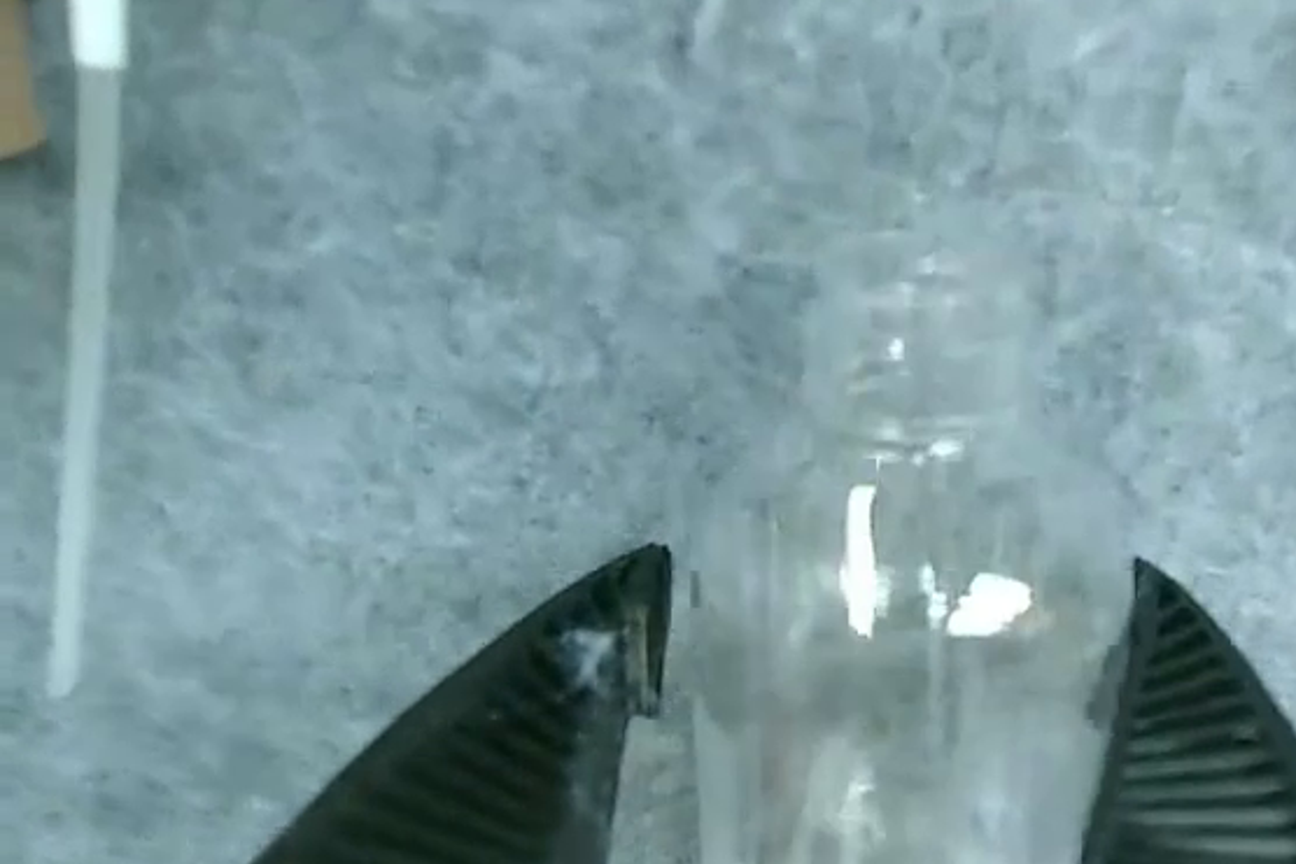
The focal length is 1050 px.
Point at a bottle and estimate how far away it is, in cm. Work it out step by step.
Position in the image: (914, 583)
Opposite edges: (693, 572), (1129, 572)
Apparent size = 1129 − 693 = 436 px
Actual size ≈ 4.9 cm
Distance from the camera = focal length × actual size / apparent size = 1050 × 4.9 / 436 = 11.8 cm
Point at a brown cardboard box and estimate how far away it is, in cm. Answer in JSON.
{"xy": [24, 129], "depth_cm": 10.3}
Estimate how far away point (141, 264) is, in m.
0.11
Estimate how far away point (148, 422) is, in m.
0.12
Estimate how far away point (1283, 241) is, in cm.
10.5
